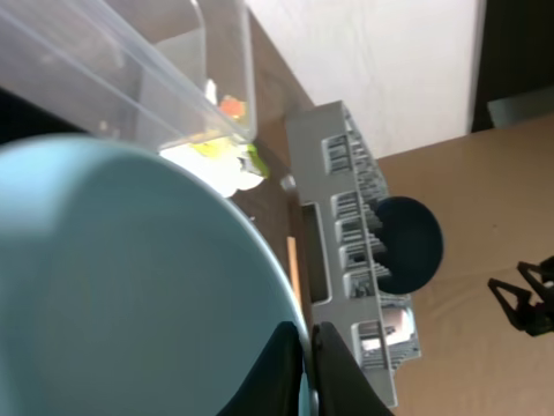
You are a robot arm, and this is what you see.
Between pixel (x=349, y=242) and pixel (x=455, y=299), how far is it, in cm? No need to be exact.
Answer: It comes to 64 cm.
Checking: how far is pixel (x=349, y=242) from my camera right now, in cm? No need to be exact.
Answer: Close to 55 cm.
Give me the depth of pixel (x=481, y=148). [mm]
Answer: Depth: 1060 mm.
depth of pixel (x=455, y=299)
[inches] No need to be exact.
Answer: Maybe 40 in.
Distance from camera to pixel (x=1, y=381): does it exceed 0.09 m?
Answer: yep
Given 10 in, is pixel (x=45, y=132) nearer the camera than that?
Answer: yep
